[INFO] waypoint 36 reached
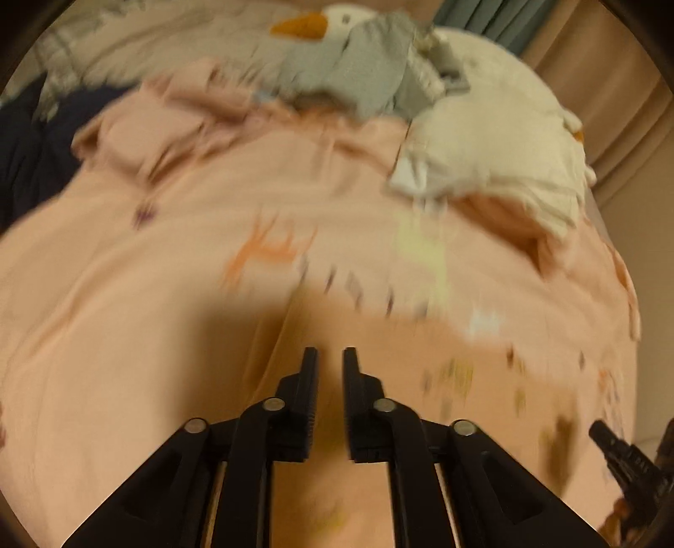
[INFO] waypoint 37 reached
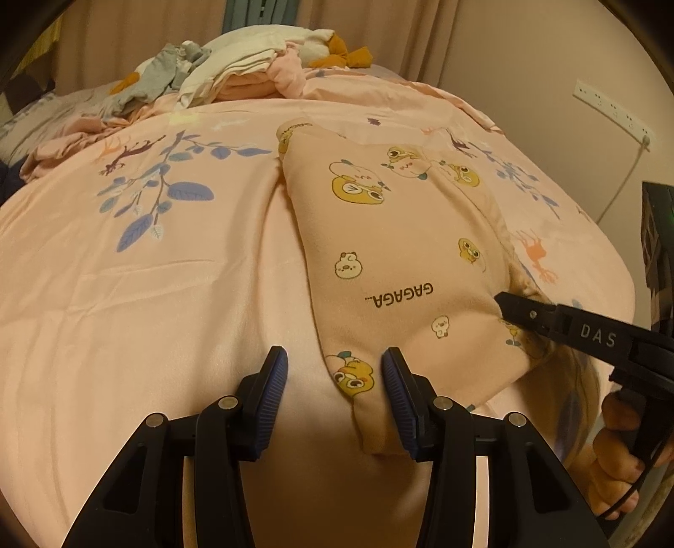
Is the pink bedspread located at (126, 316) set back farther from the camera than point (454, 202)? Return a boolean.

false

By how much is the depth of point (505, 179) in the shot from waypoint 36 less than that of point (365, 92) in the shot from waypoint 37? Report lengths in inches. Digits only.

11.0

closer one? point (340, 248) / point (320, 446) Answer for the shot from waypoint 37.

point (320, 446)

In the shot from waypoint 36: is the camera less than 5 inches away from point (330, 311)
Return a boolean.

false

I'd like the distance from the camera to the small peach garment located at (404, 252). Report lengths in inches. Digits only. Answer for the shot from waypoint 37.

5.2

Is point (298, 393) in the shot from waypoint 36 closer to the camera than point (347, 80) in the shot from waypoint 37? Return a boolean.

true

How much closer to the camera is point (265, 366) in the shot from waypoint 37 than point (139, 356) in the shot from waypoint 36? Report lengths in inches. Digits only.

1.8

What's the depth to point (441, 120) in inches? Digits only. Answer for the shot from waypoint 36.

9.7

